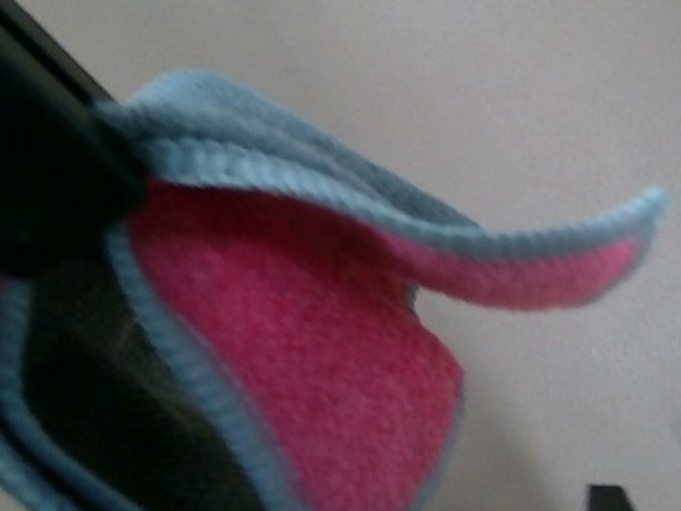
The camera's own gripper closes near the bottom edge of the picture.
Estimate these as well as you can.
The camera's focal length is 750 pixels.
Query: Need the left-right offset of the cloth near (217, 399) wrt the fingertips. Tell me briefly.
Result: About 2.2 cm left.
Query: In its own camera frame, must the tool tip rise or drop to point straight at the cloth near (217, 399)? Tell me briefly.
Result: Move up in the image.
